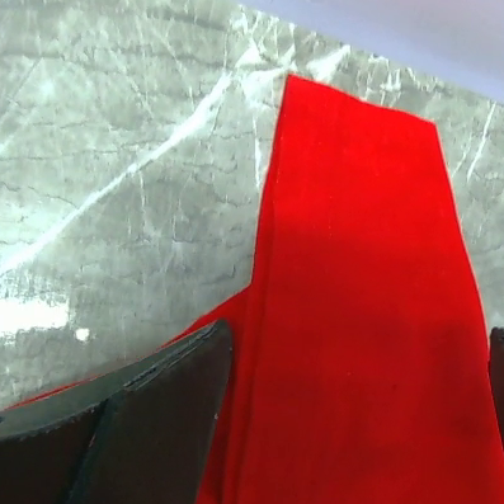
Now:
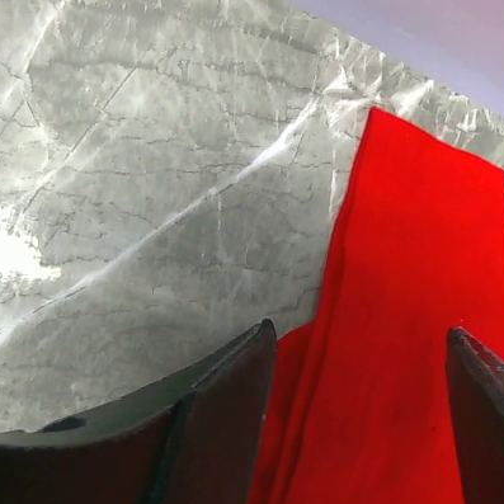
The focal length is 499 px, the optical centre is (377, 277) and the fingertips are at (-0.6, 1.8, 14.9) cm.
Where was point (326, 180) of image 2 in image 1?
[250, 149]
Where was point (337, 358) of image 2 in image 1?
[280, 323]
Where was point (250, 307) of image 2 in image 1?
[184, 279]
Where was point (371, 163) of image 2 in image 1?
[294, 129]
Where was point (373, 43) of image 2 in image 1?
[282, 16]
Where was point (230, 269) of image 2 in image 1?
[159, 243]
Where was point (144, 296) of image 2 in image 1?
[72, 275]
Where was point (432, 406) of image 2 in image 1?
[391, 366]
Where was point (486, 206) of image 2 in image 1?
[422, 161]
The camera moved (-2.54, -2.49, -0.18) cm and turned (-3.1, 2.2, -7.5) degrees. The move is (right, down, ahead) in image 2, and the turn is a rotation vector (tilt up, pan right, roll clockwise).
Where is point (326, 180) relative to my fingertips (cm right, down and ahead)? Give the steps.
Same point in image 1: (250, 149)
Lens distortion: small
Without the rotation = (250, 149) rotated by (3.1, -2.2, 7.5) degrees = (247, 101)
Parallax in x = 247 - 326 = -79 px
Pixels from centre = 247 - 377 = -130 px
Depth = (focal length × move right - pixels from centre × move ahead) / parallax = (499 × (-2.54) - (-130) × (-0.18)) / (-79) = (-1267.46 - 23.4) / (-79) = -1290.86 / (-79) = 16.3 cm
Right of the camera = (x - centre x) × depth / focal length = (326 - 377) × 16.3 / 499 = -1.7 cm
Down from the camera = (y - centre y) × depth / focal length = (180 - 277) × 16.3 / 499 = -3.2 cm
From the fingertips = (right, down, depth) - fingertips = (-1.7, -3.2, 16.3) - (-0.6, 1.8, 14.9) = (-1.1, -5.0, 1.4) cm
Is that point where the fingertips would close? no
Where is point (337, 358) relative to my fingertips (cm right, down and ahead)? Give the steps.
Same point in image 1: (280, 323)
Lens distortion: small
Without the rotation = (280, 323) rotated by (3.1, -2.2, 7.5) degrees = (257, 282)
Parallax in x = 257 - 337 = -80 px
Pixels from centre = 257 - 377 = -120 px
Depth = (focal length × move right - pixels from centre × move ahead) / parallax = (499 × (-2.54) - (-120) × (-0.18)) / (-80) = (-1267.46 - 21.6) / (-80) = -1289.06 / (-80) = 16.1 cm
Right of the camera = (x - centre x) × depth / focal length = (337 - 377) × 16.1 / 499 = -1.3 cm
Down from the camera = (y - centre y) × depth / focal length = (358 - 277) × 16.1 / 499 = 2.6 cm
From the fingertips = (right, down, depth) - fingertips = (-1.3, 2.6, 16.1) - (-0.6, 1.8, 14.9) = (-0.7, 0.8, 1.2) cm
Is that point where the fingertips would close? maybe
